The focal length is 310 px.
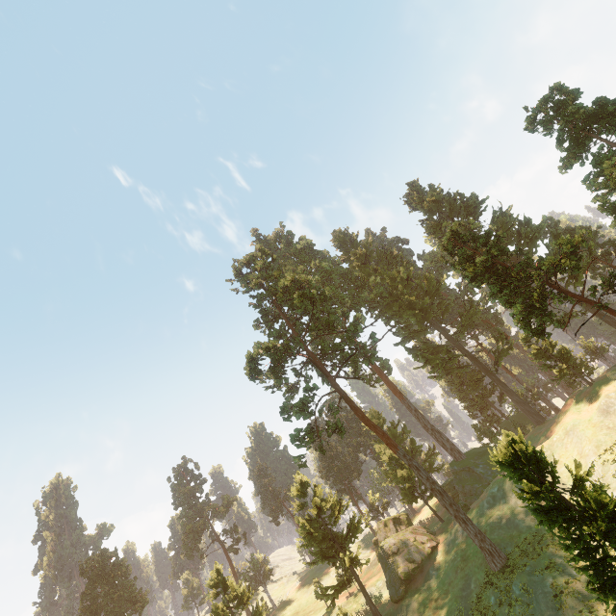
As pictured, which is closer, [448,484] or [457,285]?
[448,484]

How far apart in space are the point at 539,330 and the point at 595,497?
17.3 metres

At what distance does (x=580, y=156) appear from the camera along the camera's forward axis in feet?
84.5

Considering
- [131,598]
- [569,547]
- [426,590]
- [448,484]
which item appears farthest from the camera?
[131,598]

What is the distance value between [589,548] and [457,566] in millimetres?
26449

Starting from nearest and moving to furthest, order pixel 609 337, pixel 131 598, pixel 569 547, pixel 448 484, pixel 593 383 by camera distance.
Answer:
pixel 569 547, pixel 593 383, pixel 448 484, pixel 131 598, pixel 609 337

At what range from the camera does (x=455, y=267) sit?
97.0 ft

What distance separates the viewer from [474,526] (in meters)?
28.8

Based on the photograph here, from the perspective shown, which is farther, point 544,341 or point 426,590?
point 544,341

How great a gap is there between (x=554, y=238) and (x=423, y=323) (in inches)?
839

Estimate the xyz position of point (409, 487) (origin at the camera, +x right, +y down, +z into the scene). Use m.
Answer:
(14.45, 25.55, 43.84)

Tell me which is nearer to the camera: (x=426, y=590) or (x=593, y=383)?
(x=426, y=590)

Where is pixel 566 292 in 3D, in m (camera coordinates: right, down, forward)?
(21.40, -1.31, 25.50)

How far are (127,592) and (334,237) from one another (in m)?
79.0

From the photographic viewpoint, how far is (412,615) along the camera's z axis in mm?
30906

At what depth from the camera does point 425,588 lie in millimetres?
32469

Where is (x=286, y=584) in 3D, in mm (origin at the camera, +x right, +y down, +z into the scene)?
(-5019, 64126, 71375)

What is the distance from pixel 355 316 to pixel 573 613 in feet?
105

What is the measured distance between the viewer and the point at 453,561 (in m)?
32.2

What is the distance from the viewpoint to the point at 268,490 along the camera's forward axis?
7169cm

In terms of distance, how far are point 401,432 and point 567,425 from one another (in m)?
26.5

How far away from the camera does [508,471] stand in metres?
13.1

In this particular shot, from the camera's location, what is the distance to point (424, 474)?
31.2 m
